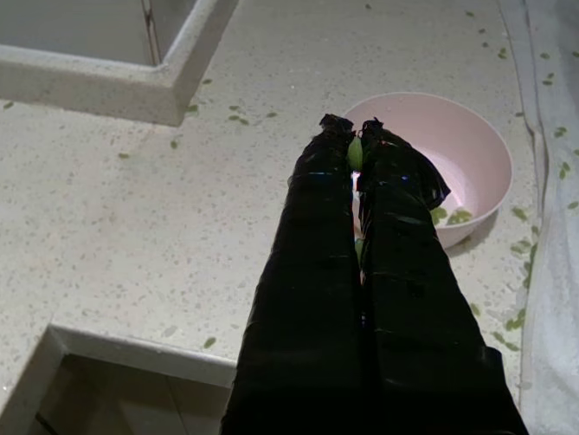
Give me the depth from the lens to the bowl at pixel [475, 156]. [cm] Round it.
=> Roughly 39 cm.
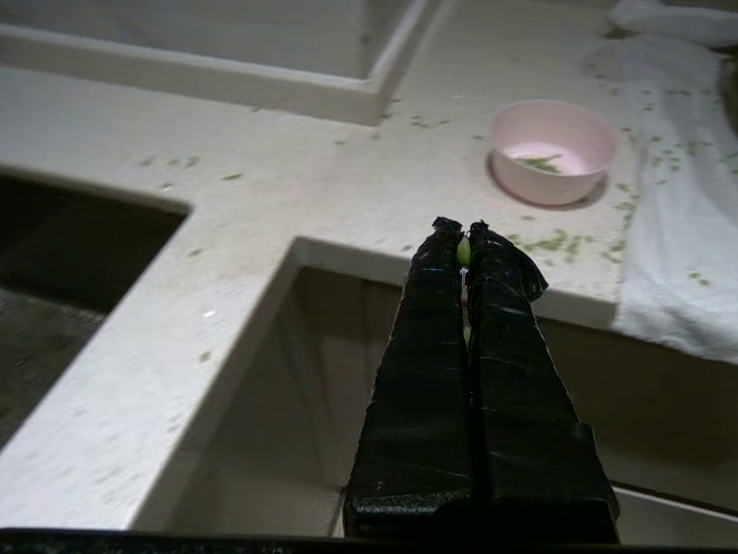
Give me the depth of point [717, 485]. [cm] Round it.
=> Roughly 54 cm.
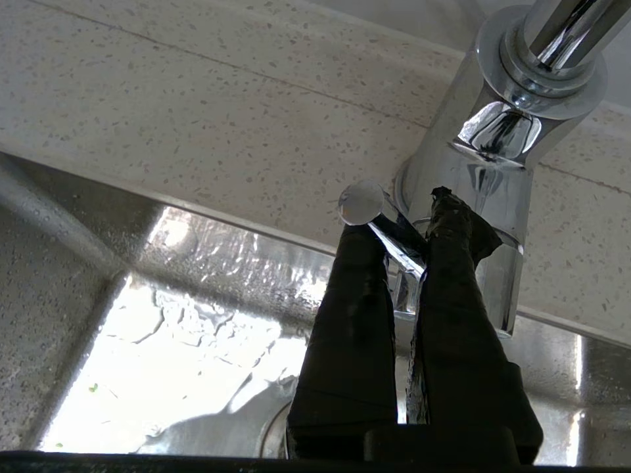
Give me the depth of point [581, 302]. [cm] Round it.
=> Roughly 21 cm.
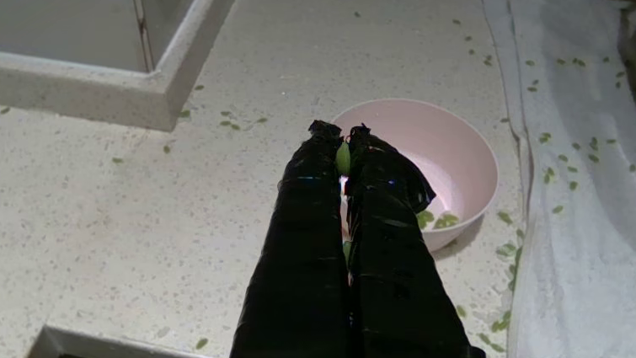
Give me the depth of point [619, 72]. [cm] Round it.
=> Roughly 52 cm.
